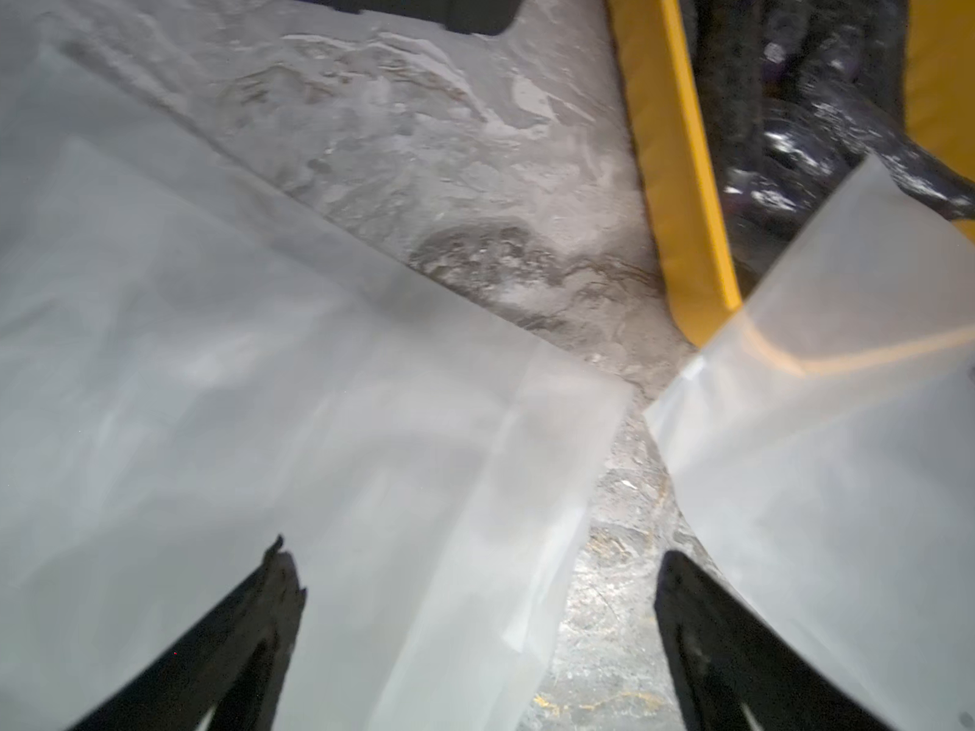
Suppose a hand presses on the camera-view left side of the dark purple eggplant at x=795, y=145 and shoves it sideways; will the dark purple eggplant go toward the gripper or away from the gripper? Answer: away from the gripper
If this photo were flipped left to right, which half would the dark purple eggplant appear in, right or left? Answer: left
